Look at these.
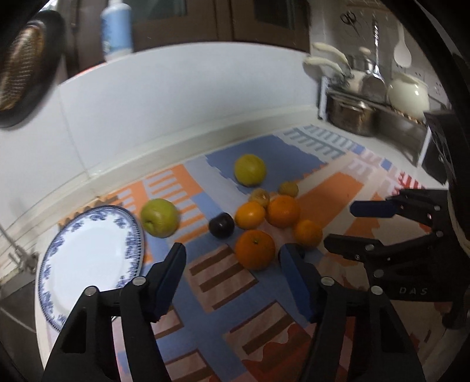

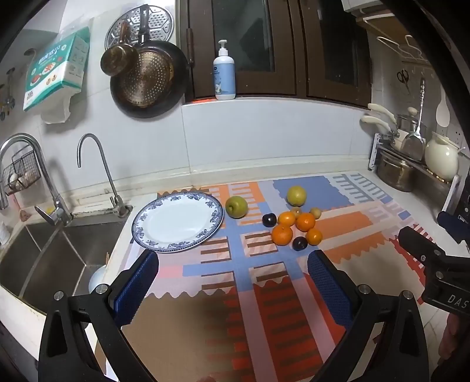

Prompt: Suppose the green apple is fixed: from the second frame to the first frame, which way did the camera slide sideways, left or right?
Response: right

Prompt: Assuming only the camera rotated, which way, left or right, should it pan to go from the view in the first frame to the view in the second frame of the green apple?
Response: left

